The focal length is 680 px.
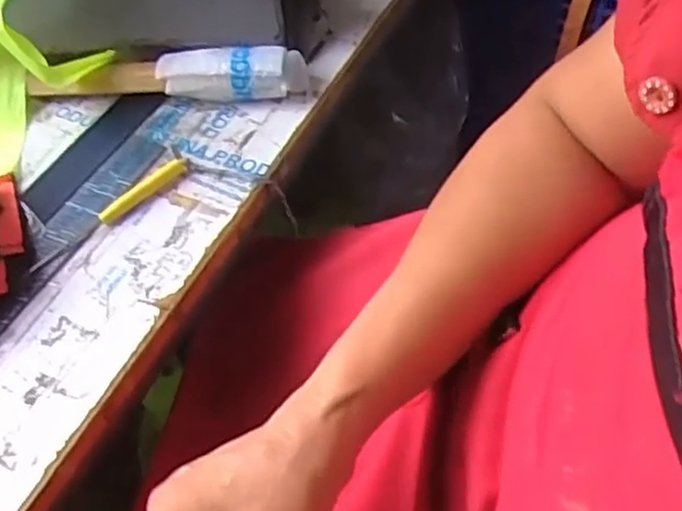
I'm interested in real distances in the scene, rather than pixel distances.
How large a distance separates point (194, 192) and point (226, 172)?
2.9 cm

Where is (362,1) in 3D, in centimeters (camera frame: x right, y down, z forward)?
(2.0, -24.2, 64.3)

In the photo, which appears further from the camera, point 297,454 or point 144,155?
point 144,155

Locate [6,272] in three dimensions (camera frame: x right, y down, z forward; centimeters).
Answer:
(-22.4, 1.1, 45.0)

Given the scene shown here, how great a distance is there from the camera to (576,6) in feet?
2.85

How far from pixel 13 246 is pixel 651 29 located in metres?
0.41

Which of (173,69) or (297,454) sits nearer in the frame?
(297,454)

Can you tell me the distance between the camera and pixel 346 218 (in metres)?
0.95

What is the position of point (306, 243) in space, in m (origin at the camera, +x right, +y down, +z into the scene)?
(-0.028, -0.010, 0.558)

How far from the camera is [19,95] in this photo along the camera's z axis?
55.9 centimetres

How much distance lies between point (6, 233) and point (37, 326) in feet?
0.25

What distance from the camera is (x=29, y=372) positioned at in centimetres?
41.9

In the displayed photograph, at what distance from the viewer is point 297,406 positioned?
31.2 centimetres

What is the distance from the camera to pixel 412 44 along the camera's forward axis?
809 mm

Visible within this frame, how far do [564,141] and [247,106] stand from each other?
288mm

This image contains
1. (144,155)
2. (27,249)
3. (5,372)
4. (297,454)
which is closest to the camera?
(297,454)

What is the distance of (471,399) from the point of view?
35.1cm

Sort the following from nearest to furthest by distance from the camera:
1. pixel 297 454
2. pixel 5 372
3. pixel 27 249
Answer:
1. pixel 297 454
2. pixel 5 372
3. pixel 27 249

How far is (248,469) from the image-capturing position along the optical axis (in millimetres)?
293

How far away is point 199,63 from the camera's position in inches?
21.61

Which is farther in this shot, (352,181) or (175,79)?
(352,181)

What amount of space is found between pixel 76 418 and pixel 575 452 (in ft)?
0.92

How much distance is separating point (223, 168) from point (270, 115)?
67mm
